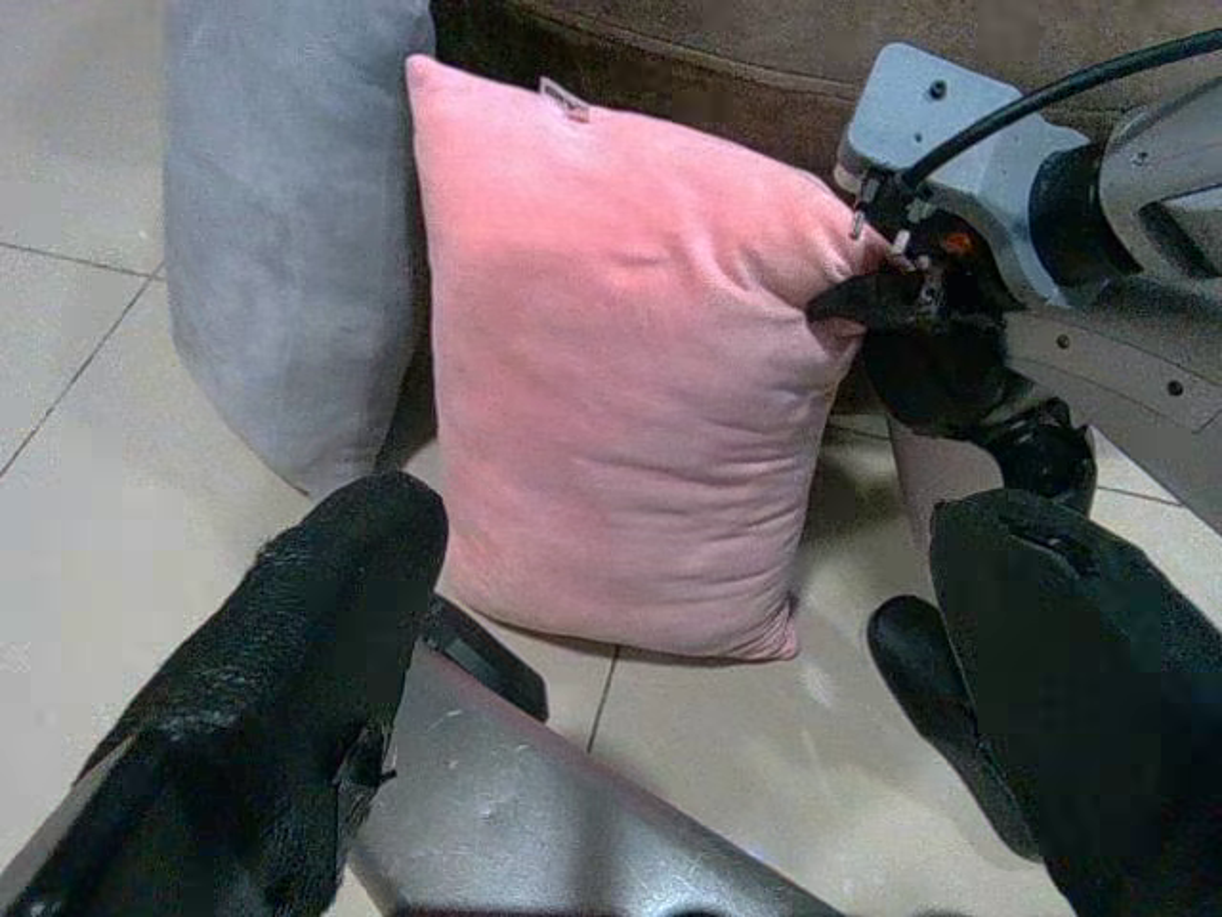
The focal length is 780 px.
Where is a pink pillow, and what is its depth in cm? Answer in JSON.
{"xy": [638, 381], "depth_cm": 39.8}
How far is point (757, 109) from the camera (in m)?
0.389
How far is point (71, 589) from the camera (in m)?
0.633
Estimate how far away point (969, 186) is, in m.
0.284
